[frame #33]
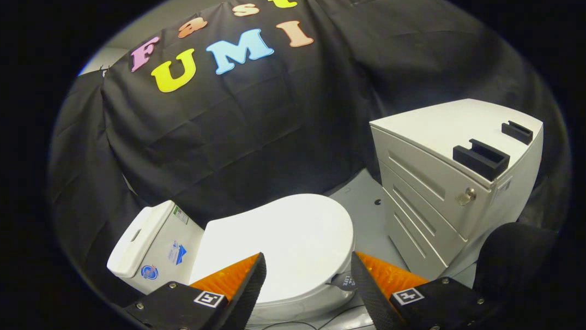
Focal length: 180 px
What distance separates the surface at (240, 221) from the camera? 46.1 cm
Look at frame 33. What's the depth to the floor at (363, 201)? 95.6 cm
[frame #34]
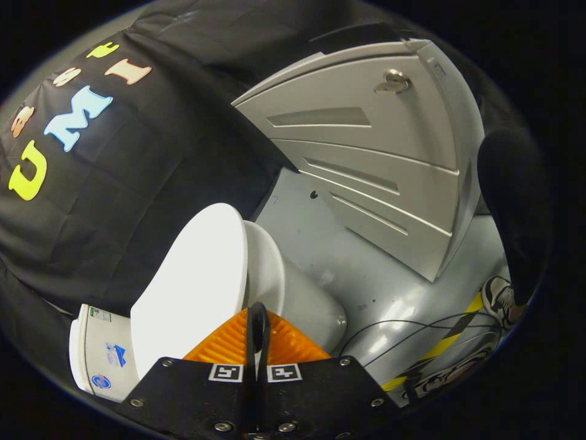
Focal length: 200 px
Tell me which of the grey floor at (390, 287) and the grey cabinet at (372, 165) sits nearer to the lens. The grey cabinet
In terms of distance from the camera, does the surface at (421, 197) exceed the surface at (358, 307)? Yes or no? No
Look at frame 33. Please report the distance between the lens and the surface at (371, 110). 100.9 cm
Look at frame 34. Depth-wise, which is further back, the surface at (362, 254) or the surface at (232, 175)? The surface at (232, 175)
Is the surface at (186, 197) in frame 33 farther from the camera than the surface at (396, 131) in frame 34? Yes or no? Yes
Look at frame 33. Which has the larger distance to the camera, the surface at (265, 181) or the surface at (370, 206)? The surface at (265, 181)
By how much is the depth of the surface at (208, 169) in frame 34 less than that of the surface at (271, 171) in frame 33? 16.6 cm
